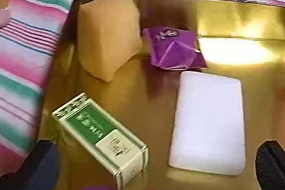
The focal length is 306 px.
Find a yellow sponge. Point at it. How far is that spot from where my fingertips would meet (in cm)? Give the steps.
Where the fingertips would meet: pixel (156, 139), depth ~ 13.1 cm
Yellow sponge: pixel (108, 34), depth ~ 26.9 cm
Ahead = object depth - fingertip depth = 26.9 - 13.1 = 13.8 cm
Right of the fingertips ~ -4.3 cm
Down from the fingertips ~ -5.7 cm
Distance = sqrt(ahead**2 + right**2 + down**2) = sqrt(13.8**2 + (-4.3)**2 + (-5.7)**2) = 15.5 cm
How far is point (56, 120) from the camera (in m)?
0.211
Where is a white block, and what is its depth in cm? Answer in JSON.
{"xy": [208, 122], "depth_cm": 23.4}
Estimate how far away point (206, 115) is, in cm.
23.9
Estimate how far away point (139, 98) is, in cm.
27.4
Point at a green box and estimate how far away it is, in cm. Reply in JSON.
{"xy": [101, 139], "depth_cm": 20.1}
